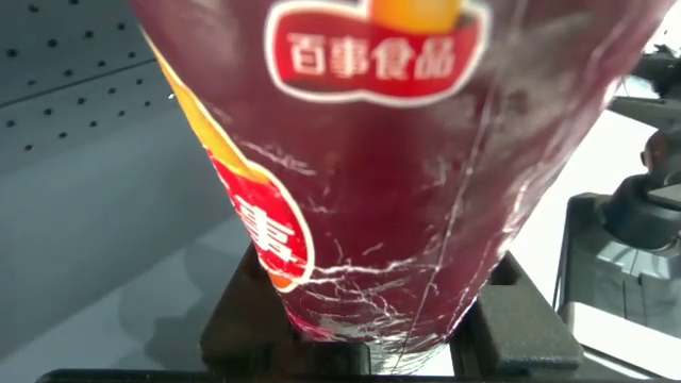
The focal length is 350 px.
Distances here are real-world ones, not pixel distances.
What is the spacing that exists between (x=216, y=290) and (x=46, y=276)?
0.344 ft

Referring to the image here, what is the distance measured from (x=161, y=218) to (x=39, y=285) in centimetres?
7.9

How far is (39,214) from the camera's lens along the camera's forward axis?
0.24 meters

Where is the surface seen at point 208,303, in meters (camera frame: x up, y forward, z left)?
(-0.069, 0.221, 0.085)

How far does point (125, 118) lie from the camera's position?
12.56 inches

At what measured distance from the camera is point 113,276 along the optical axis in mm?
223

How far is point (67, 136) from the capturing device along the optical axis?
11.44 inches

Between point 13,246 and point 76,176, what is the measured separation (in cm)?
6.5

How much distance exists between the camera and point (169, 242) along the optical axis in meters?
0.24

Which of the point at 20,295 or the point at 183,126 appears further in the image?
the point at 183,126

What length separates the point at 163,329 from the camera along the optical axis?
0.21m

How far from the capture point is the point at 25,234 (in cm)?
22.9

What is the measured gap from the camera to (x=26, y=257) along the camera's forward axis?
219 mm

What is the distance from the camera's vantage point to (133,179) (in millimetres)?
273

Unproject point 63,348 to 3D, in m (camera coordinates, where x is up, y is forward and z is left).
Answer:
(-0.086, 0.193, 0.157)

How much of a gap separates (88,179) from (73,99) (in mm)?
74

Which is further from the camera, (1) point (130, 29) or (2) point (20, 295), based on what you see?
(1) point (130, 29)

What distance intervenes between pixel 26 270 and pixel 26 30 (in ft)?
0.54

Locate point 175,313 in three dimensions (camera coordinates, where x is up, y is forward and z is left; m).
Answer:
(-0.073, 0.214, 0.103)

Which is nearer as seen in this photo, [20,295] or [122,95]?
[20,295]

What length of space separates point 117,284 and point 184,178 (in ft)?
0.32
